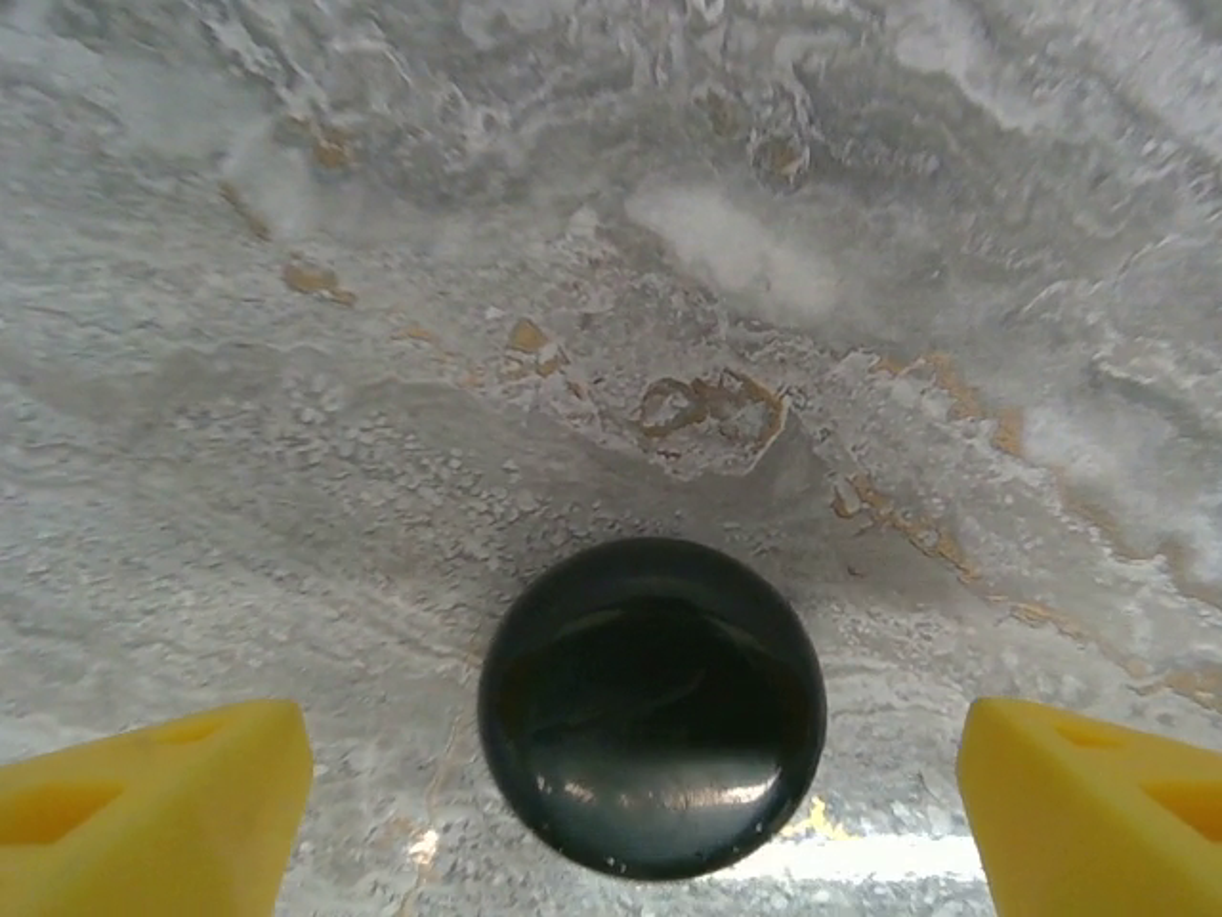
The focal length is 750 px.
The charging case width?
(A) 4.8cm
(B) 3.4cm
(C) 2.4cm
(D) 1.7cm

A

